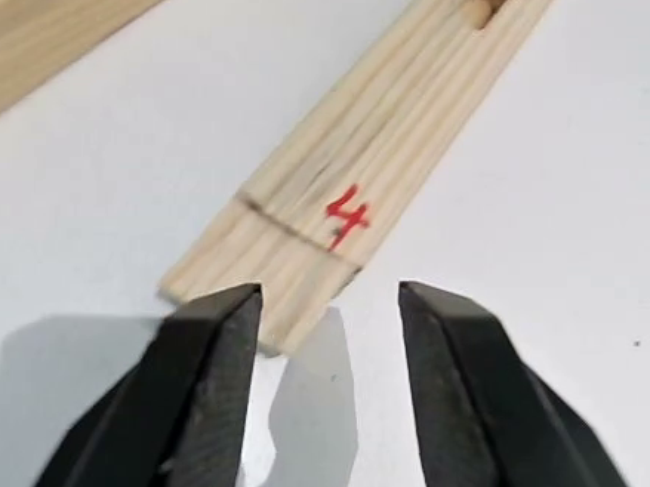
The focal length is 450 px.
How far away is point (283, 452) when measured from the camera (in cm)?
11.1

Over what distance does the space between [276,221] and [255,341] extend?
4.2cm

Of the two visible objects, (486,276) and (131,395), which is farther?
(486,276)

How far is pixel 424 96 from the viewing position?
0.513ft

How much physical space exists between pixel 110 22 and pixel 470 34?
0.401ft

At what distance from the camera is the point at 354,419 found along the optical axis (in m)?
0.117

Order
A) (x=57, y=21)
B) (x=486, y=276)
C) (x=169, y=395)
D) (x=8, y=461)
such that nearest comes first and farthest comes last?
1. (x=169, y=395)
2. (x=8, y=461)
3. (x=57, y=21)
4. (x=486, y=276)

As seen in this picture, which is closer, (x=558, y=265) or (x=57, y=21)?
(x=57, y=21)

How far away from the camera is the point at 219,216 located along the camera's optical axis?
4.93 inches

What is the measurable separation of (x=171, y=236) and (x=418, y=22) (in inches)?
4.60

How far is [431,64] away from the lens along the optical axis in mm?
162

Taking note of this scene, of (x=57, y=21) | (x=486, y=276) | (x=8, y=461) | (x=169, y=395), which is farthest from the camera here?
(x=486, y=276)

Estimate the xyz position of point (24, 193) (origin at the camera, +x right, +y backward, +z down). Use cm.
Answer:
(-7.6, -11.5, -1.3)

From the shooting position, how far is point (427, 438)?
0.268 ft

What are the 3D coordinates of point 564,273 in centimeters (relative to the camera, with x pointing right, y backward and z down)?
(8.1, -15.2, 1.0)

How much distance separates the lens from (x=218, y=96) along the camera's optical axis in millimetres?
136

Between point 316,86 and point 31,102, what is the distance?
0.262ft

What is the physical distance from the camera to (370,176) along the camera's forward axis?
14.1cm

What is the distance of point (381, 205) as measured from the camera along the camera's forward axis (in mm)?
139

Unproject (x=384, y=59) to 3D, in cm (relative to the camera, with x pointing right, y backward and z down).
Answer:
(2.0, -15.7, -6.3)

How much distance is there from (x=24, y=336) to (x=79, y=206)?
3.4cm

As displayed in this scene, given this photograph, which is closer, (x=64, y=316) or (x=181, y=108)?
(x=64, y=316)

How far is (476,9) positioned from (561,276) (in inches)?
4.17
